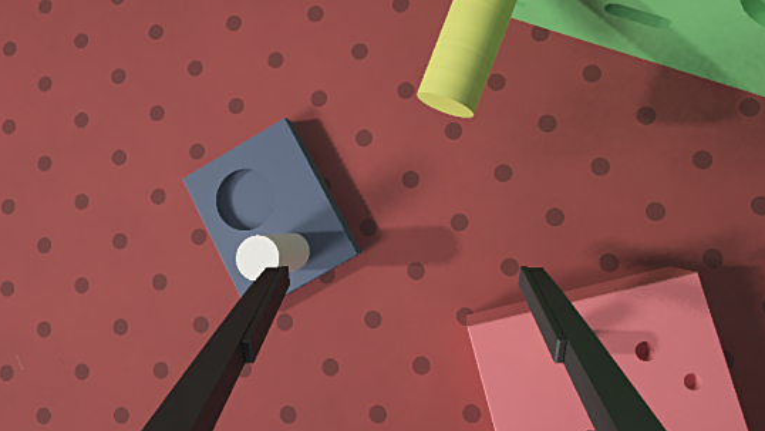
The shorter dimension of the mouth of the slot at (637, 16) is 1 centimeter.
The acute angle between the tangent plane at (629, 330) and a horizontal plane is 0°.
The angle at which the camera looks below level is 80°.
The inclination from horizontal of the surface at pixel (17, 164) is 0°.
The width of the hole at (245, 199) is 3 centimeters.
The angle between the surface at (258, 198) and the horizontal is 0°.
